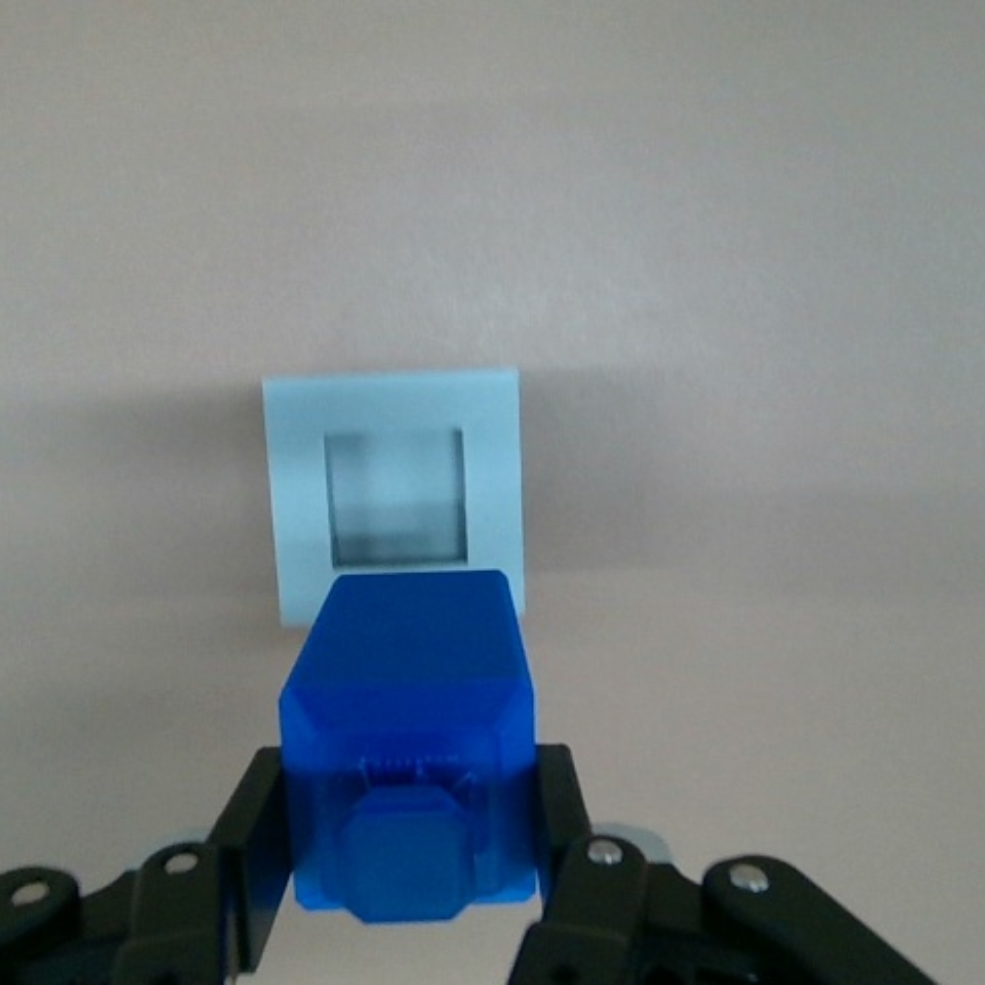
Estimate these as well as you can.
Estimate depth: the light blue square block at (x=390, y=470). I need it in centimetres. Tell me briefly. Its depth is about 28.9 cm.
